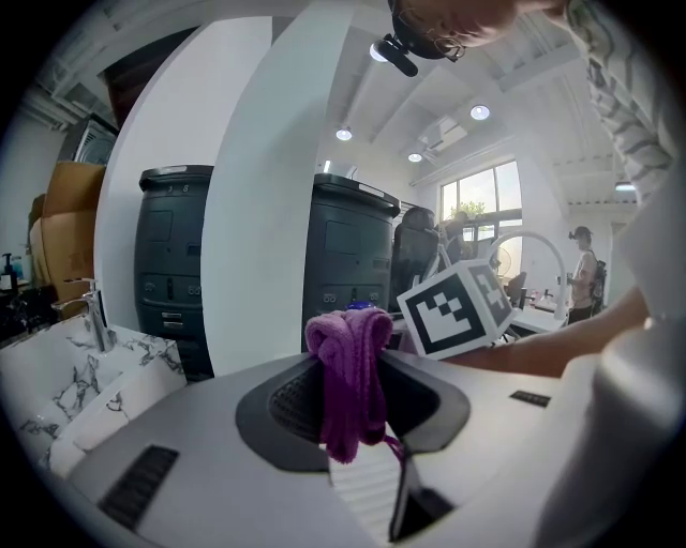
camera to the spot at column 230, row 215 distance pls
Answer in cm. Number only.
=> 25.8
How far is the spot at column 287, row 341 from me, looking through this camera, in cm? Number only.
=> 32.3
depth from camera for the spot at column 298, row 156
Answer in cm. Number only.
=> 27.7
